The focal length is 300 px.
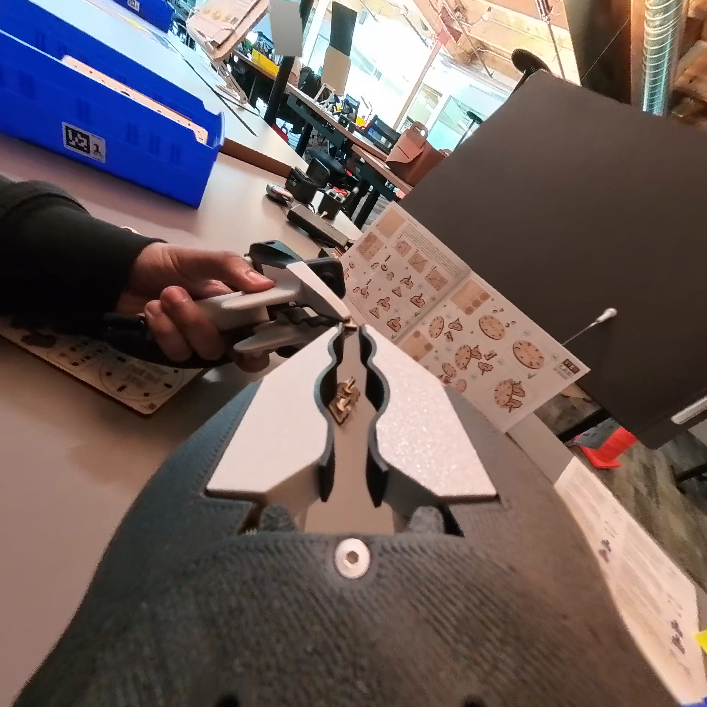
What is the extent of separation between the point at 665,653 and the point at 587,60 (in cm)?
513.1

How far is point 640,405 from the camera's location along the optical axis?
0.318 m

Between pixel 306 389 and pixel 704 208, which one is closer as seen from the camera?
pixel 306 389

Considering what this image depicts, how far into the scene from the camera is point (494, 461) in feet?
0.232

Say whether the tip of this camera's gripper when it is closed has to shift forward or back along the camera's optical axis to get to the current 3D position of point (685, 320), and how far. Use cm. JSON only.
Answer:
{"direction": "forward", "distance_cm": 16.1}

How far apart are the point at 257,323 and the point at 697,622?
668 mm

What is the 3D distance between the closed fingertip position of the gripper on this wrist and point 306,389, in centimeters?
6.7

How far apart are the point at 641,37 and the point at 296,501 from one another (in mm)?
4960

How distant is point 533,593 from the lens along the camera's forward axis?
4.6 centimetres

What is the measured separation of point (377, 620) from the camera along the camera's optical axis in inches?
1.70

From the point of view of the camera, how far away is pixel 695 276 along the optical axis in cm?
31.6

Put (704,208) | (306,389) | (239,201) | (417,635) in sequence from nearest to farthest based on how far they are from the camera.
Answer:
(417,635)
(306,389)
(704,208)
(239,201)

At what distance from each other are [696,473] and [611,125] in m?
4.400

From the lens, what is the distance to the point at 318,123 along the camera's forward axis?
2.452 meters

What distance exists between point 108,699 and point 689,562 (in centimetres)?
338.1

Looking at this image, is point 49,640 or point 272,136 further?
point 272,136

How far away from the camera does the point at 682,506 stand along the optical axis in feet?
8.857

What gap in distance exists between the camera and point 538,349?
352 mm

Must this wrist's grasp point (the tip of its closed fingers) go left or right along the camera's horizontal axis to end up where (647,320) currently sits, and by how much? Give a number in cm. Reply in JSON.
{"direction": "right", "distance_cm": 32.5}

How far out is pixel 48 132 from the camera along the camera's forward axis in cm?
35.2

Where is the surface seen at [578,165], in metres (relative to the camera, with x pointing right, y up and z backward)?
(0.295, 0.247, -0.389)

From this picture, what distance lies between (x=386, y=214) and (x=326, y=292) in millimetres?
362

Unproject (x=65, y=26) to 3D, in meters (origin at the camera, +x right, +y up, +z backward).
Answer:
(-0.400, 0.455, -0.413)

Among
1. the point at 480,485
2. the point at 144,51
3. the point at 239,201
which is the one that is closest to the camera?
the point at 480,485

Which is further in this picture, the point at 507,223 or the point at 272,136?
the point at 272,136

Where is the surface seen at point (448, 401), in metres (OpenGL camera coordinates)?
(0.029, -0.014, -0.089)

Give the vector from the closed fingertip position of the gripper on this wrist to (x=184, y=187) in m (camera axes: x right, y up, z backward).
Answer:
(-0.244, 0.226, -0.277)
